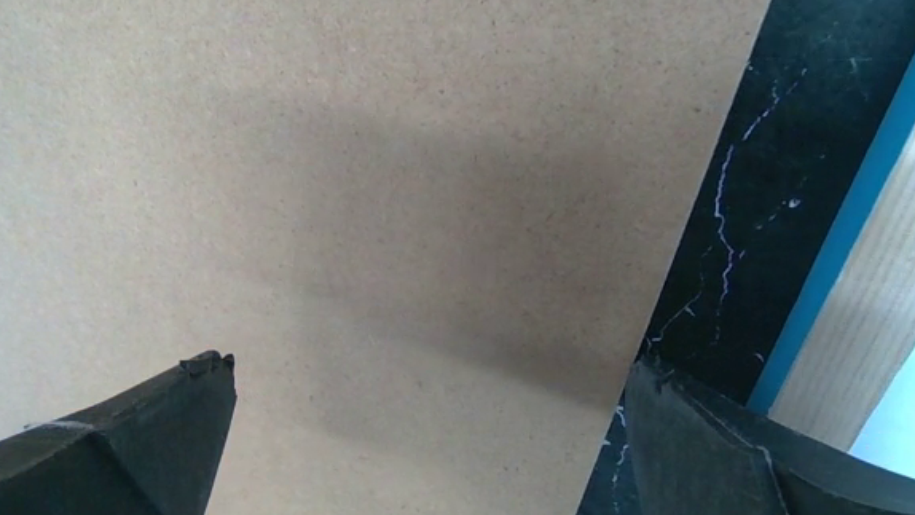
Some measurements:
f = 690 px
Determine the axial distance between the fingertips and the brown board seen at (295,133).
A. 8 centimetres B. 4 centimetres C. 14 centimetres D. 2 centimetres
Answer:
B
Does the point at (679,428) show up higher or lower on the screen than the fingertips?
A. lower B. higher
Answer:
A
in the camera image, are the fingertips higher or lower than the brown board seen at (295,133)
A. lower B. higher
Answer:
A
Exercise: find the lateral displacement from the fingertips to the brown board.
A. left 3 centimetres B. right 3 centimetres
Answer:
A
